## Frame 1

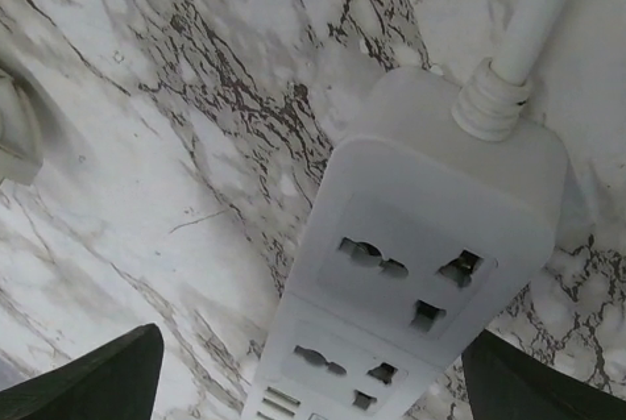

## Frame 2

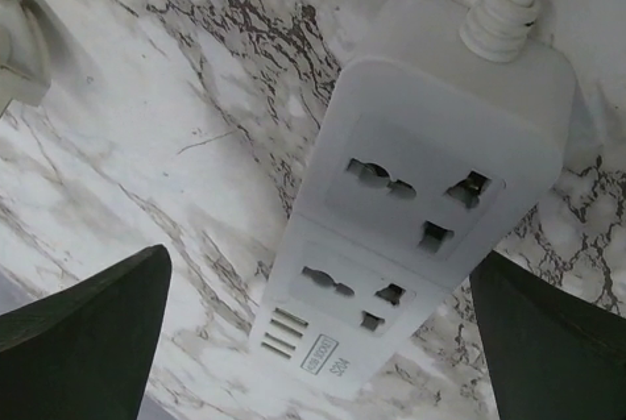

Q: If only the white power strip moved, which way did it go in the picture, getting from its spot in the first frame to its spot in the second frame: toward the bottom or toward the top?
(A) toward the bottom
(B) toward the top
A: (B) toward the top
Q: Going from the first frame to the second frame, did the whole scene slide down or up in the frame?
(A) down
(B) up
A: (B) up
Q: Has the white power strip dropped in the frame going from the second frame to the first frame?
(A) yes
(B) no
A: (A) yes
